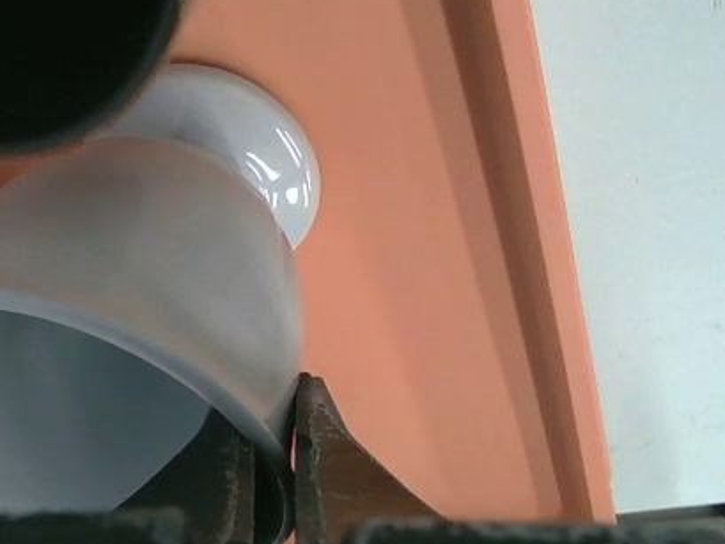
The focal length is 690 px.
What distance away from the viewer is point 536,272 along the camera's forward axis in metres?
0.198

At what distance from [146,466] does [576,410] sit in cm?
12.9

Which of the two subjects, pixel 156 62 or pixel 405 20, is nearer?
pixel 156 62

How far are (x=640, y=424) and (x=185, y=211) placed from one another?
0.211 meters

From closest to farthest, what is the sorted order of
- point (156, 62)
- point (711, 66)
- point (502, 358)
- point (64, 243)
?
point (156, 62) < point (64, 243) < point (711, 66) < point (502, 358)

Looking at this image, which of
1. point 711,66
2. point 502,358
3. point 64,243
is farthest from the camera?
point 502,358

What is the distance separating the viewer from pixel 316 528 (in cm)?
6.9

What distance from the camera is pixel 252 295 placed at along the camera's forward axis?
5.09 inches

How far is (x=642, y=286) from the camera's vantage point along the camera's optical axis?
0.760 feet

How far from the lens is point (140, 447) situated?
0.156 m

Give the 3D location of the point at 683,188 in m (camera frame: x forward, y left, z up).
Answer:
(0.210, -0.092, 0.024)

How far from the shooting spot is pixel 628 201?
0.213 metres

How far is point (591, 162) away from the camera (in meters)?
0.205

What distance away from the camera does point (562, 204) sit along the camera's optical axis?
170 millimetres

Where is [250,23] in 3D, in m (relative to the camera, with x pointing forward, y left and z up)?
(0.165, 0.027, 0.059)

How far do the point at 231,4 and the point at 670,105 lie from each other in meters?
0.118

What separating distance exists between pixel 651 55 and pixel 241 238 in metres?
0.119

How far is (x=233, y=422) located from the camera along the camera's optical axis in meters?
0.106

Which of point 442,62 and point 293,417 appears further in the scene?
point 442,62

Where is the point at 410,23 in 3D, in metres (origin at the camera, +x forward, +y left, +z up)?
(0.165, -0.011, 0.057)

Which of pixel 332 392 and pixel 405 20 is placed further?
pixel 332 392

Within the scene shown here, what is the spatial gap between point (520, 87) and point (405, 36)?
1.24 inches

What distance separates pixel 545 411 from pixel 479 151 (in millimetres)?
104
